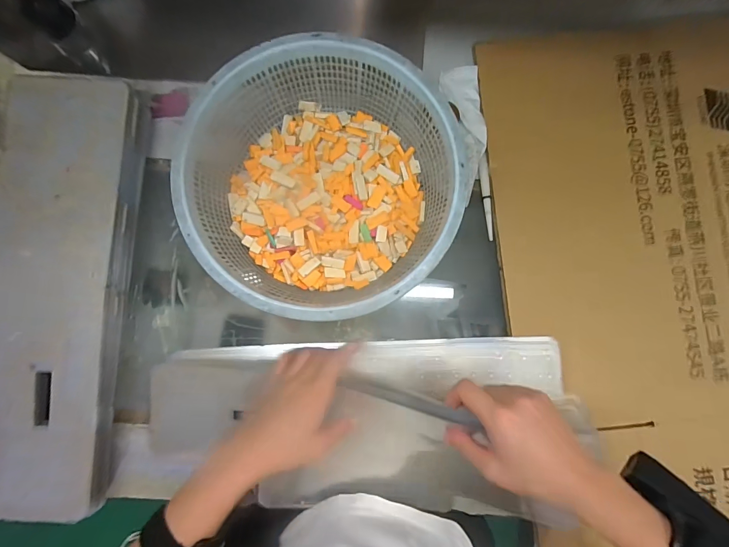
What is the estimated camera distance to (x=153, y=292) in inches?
16.84

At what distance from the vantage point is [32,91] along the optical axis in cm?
37.0

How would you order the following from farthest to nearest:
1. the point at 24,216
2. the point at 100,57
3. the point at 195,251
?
the point at 100,57
the point at 24,216
the point at 195,251

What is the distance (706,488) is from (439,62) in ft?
1.805

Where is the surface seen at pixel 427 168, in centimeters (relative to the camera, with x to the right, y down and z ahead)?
(6.8, -11.4, 39.1)

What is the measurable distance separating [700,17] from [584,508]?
0.585 metres

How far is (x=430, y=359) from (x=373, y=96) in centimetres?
29.1

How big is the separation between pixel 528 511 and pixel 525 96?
50.2cm

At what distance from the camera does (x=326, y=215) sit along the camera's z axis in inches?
15.12

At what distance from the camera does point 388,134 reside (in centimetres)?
41.4

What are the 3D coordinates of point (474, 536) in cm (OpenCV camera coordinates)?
(12.5, 29.8, 41.6)

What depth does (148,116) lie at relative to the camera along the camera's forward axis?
1.369 feet

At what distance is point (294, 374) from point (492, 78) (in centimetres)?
47.2

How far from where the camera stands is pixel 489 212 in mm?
417

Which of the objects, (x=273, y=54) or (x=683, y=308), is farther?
(x=683, y=308)

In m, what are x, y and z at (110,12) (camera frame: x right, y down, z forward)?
(-0.314, -0.323, 0.451)

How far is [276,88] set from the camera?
0.376 m

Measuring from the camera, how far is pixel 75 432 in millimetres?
349

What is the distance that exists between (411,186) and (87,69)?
1.427 ft

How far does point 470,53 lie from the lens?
0.431 m

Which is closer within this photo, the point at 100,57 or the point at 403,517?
the point at 403,517

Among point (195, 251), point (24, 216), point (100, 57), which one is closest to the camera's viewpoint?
point (195, 251)
